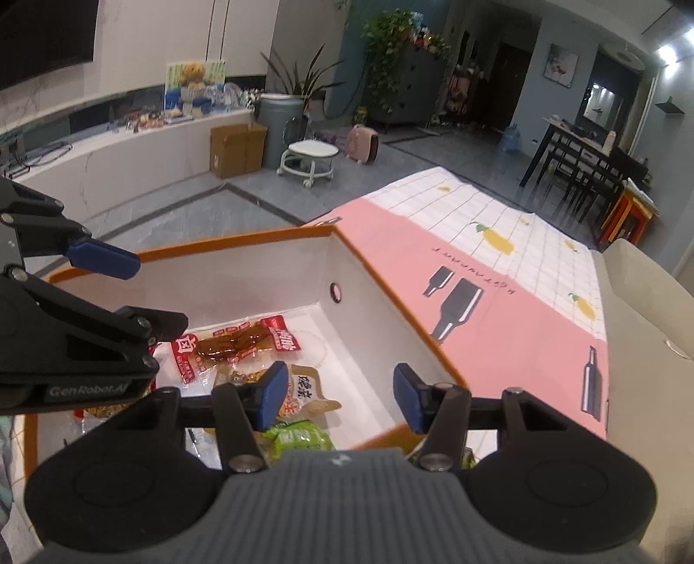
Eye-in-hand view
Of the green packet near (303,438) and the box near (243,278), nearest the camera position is the green packet.
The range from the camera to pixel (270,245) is 12.2 inches.
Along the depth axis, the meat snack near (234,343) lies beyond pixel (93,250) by 7.3 inches.
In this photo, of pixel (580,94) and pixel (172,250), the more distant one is pixel (580,94).
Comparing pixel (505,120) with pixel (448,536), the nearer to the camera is pixel (448,536).
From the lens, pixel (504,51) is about 147.7 inches away.
